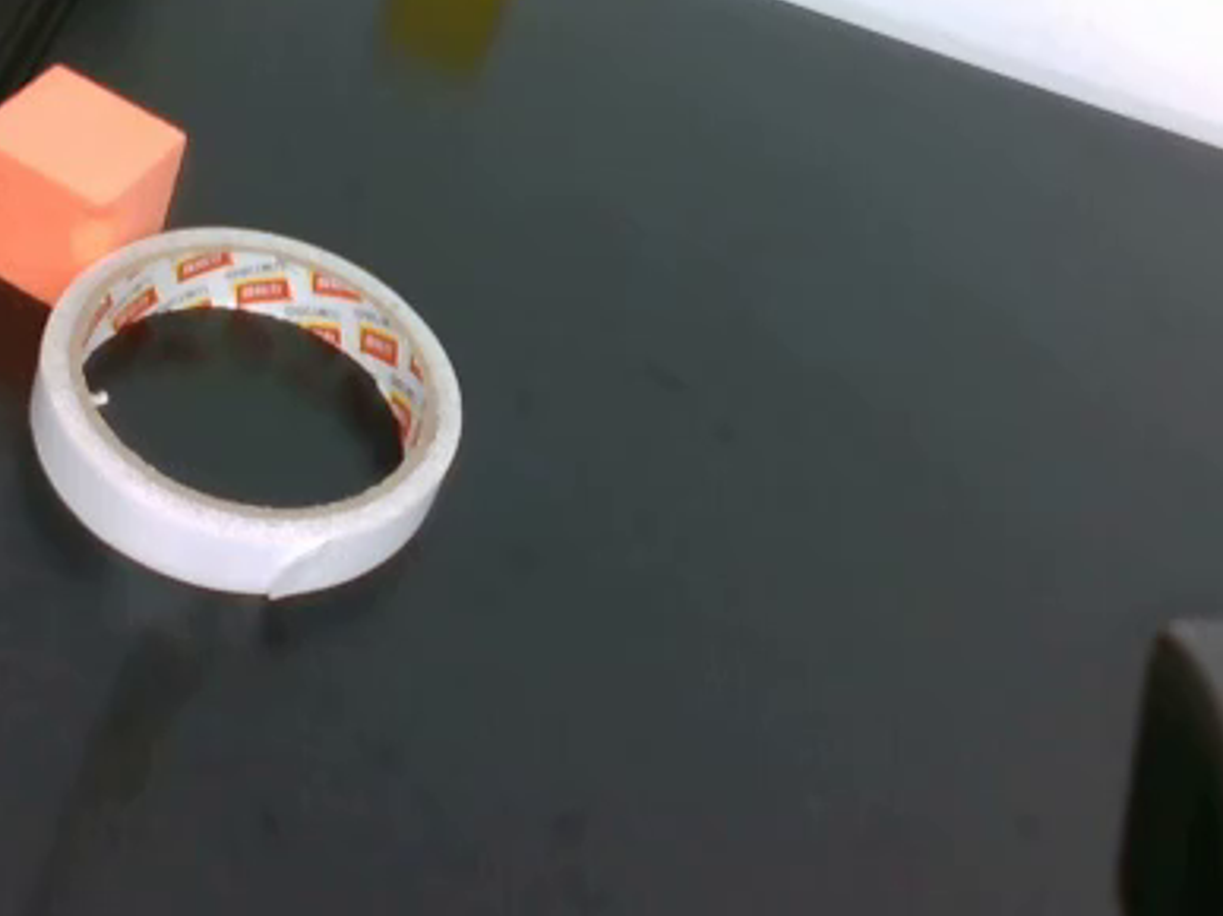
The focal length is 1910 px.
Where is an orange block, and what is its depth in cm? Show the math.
Position in the image: (71, 175)
Edges: (10, 280), (113, 95)
Span in the image = √((113 - 10)² + (280 - 95)²) = 212 px
Real span ≈ 5.0 cm
Depth = focal length × real span / span in the image = 1910 × 5.0 / 212 = 45.0 cm
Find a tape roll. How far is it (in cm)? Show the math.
Position in the image: (241, 548)
Edges: (43, 346), (445, 480)
Span in the image = √((445 - 43)² + (480 - 346)²) = 424 px
Real span ≈ 9.2 cm
Depth = focal length × real span / span in the image = 1910 × 9.2 / 424 = 41.4 cm
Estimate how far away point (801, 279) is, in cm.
55.6
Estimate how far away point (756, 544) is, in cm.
47.0
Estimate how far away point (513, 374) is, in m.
0.488
